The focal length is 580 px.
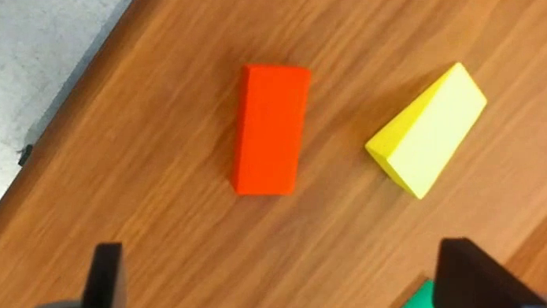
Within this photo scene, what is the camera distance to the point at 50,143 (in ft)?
0.887

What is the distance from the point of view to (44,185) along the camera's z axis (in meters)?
0.269

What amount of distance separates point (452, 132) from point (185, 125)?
13.2cm

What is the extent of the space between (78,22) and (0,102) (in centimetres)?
19.4

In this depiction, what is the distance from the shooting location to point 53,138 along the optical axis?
0.270 m

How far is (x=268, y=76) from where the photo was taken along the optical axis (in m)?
0.270

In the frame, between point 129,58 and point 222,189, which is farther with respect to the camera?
point 222,189

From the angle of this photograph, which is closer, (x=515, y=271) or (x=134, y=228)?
(x=134, y=228)

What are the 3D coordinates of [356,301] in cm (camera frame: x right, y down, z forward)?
(4.8, 8.6, 34.0)

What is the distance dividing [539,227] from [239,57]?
206mm

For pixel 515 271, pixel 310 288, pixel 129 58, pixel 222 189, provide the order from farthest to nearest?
1. pixel 515 271
2. pixel 310 288
3. pixel 222 189
4. pixel 129 58

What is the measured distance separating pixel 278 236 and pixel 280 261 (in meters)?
0.016

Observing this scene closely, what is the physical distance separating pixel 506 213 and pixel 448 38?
110 mm

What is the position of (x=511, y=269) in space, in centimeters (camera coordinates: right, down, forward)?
(13.8, 6.9, 36.2)

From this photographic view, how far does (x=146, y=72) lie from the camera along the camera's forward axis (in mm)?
268

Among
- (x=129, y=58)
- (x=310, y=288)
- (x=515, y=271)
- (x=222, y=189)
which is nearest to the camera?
(x=129, y=58)

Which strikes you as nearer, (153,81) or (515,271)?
(153,81)

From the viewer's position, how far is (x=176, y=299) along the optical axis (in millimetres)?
306

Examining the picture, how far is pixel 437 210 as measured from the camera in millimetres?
335

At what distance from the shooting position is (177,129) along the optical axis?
0.279m

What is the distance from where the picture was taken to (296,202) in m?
0.308

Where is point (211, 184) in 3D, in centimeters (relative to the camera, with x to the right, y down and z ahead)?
(-3.2, 1.6, 29.2)
